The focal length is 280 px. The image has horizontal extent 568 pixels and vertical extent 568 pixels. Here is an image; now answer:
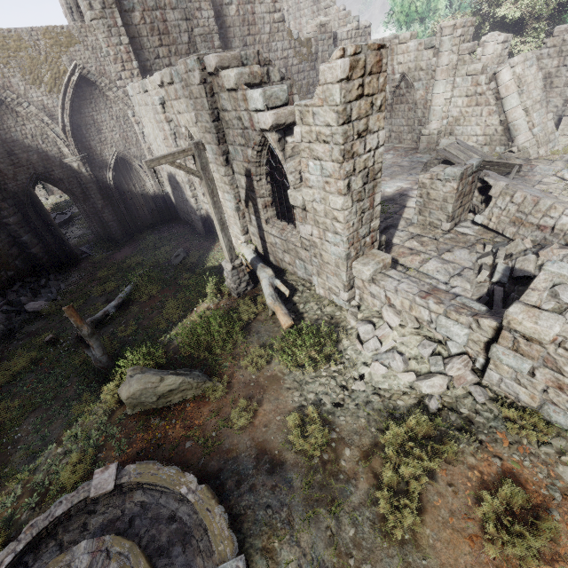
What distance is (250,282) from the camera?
9734 mm

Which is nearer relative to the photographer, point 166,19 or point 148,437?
point 148,437

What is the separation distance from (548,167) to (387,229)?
8930 millimetres

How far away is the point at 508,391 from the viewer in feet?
16.9

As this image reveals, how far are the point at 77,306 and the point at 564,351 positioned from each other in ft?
47.5

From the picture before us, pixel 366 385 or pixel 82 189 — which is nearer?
pixel 366 385

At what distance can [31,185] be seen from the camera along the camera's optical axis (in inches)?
547

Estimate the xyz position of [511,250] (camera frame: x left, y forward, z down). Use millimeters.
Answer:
(-6381, 7961, -933)

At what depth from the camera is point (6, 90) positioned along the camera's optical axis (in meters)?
12.1

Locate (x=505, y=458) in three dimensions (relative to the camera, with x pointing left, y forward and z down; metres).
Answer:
(-3.50, 4.49, 2.76)

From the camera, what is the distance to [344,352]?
22.1ft

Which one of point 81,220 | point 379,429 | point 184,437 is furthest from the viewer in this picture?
point 81,220

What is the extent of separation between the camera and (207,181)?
7633 millimetres

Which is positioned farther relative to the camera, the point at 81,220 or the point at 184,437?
the point at 81,220

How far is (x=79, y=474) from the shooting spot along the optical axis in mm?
5562

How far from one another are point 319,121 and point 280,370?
5450 millimetres

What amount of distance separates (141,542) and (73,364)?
19.9ft

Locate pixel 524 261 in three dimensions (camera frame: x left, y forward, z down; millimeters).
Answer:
(-6055, 7137, -569)

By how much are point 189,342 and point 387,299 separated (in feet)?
17.2

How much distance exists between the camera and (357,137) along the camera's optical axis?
5625 millimetres

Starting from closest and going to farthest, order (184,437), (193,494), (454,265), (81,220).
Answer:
(193,494) → (184,437) → (454,265) → (81,220)

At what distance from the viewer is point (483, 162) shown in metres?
13.3

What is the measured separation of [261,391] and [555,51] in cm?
2339
